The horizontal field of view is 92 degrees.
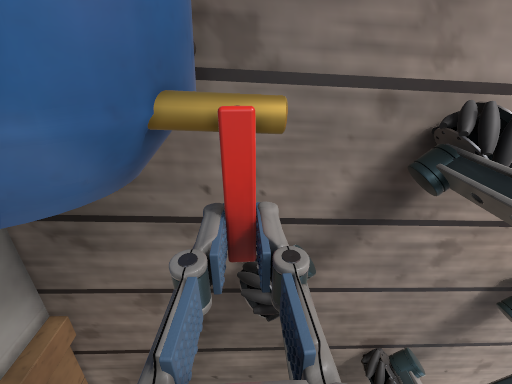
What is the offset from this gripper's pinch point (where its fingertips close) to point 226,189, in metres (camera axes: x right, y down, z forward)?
(-0.006, -0.025, -0.015)

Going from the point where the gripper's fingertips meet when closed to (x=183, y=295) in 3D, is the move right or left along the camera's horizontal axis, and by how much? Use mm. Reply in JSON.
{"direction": "left", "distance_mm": 17}

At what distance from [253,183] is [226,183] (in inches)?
0.51

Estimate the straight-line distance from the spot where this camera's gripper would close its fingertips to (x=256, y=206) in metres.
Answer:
0.018

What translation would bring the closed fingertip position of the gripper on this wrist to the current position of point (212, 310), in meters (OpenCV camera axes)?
(-0.090, 0.242, 0.420)

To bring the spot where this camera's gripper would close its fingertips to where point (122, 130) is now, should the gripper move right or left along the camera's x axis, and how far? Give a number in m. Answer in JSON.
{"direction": "left", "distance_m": 0.053}

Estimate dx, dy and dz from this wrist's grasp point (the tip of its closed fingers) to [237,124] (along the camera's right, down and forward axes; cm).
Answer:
(0.0, -5.2, -2.9)

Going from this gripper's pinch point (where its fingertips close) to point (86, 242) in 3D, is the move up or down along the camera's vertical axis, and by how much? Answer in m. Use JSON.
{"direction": "down", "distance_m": 0.069}

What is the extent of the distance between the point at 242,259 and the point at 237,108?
8.1 cm

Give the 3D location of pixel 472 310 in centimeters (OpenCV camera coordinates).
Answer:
(52.4, 28.7, 59.9)

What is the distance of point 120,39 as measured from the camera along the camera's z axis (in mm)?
97

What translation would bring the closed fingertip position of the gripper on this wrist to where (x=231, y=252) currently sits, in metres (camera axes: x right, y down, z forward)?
(-0.006, 0.010, 0.002)

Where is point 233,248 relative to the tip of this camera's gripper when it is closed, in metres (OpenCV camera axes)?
(-0.004, 0.008, 0.001)

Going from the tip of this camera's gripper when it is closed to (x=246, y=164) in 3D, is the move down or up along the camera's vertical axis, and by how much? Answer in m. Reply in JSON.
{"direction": "up", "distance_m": 0.036}

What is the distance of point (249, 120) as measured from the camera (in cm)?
10.5

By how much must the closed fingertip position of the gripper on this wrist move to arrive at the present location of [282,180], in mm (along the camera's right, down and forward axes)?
(52, -43, 282)

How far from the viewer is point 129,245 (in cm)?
46.2

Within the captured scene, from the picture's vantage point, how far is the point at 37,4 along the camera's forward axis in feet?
0.246

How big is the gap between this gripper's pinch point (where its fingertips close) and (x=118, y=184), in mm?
88
